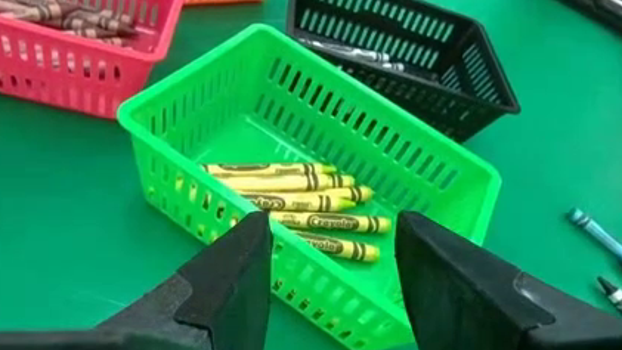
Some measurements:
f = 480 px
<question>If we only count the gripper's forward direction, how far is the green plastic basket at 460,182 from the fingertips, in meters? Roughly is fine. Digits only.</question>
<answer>0.13</answer>
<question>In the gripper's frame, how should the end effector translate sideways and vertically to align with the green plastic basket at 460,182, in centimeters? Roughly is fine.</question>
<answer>right by 8 / down by 4</answer>
